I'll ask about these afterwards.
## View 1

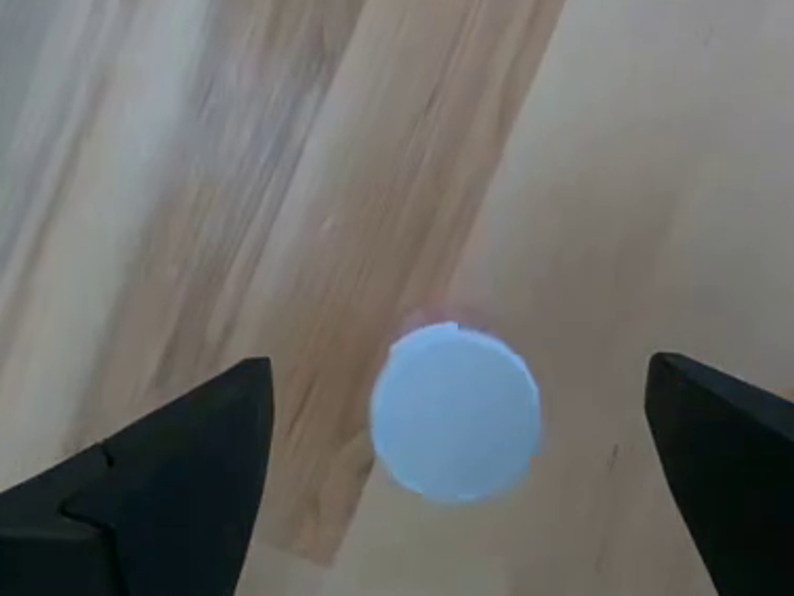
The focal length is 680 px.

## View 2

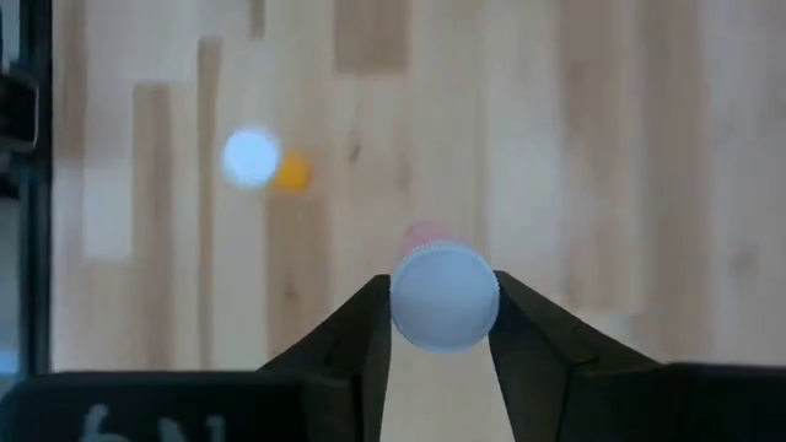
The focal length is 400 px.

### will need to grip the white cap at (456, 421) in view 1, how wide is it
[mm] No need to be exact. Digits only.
28

